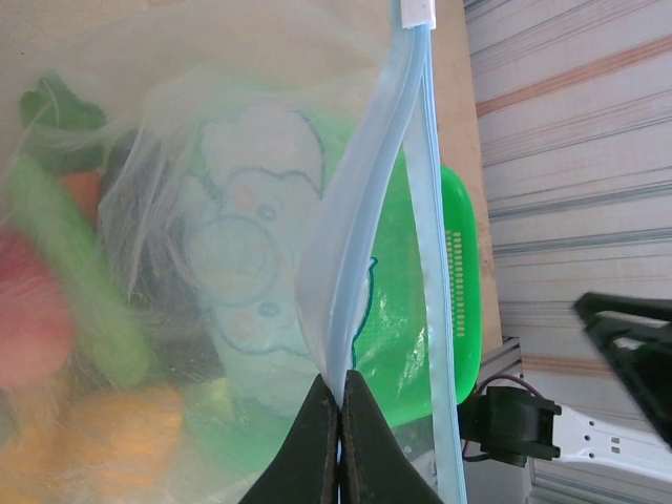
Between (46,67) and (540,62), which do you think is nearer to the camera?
(46,67)

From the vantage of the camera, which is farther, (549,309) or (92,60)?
(549,309)

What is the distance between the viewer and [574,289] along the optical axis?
744 mm

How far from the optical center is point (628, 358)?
9.18 inches

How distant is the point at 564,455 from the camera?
45.9 centimetres

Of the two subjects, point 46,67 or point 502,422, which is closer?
point 46,67

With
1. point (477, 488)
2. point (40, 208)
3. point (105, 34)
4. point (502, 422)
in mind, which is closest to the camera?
point (40, 208)

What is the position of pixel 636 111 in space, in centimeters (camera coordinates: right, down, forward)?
(50.5, -22.8, 66.9)

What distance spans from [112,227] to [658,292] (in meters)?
0.786

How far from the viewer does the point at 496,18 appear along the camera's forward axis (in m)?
0.818

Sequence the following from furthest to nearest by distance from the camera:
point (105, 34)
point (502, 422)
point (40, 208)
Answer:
1. point (502, 422)
2. point (105, 34)
3. point (40, 208)

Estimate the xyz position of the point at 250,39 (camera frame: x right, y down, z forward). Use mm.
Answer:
(-76, -195, 378)

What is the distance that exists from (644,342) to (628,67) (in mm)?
653

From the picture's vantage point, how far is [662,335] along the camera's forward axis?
227 mm

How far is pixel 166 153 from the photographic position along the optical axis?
28.2 centimetres

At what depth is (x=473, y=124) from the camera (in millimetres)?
767

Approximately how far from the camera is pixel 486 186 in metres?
0.849

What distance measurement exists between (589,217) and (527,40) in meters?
0.360

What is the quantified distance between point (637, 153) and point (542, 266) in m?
0.243

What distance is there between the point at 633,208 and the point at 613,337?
1.901ft

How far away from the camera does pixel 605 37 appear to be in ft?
2.278

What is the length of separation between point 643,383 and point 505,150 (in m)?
0.669

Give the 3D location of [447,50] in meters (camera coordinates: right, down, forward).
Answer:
(0.207, -0.355, 0.726)
